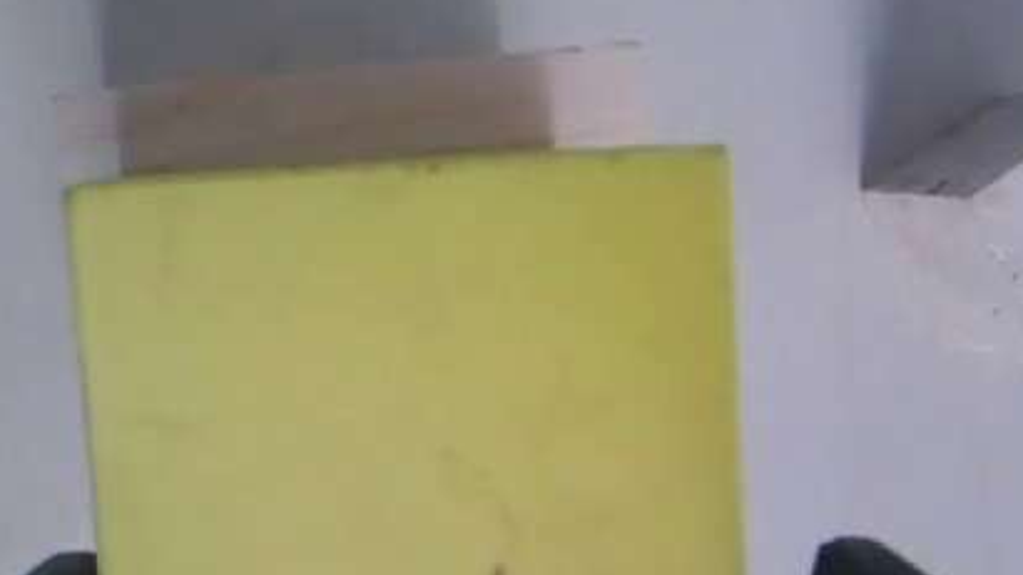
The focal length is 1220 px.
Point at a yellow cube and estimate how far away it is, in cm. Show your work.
Pixel: (419, 506)
Edge pixels: (98, 518), (738, 462)
Span in pixels = √((738 − 98)² + (518 − 462)²) = 642 px
Physical span ≈ 5.9 cm
Depth = focal length × physical span ÷ span in pixels = 1220 × 5.9 ÷ 642 = 11.2 cm
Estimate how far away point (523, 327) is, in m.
0.111
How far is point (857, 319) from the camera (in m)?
0.270
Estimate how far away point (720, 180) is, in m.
0.114
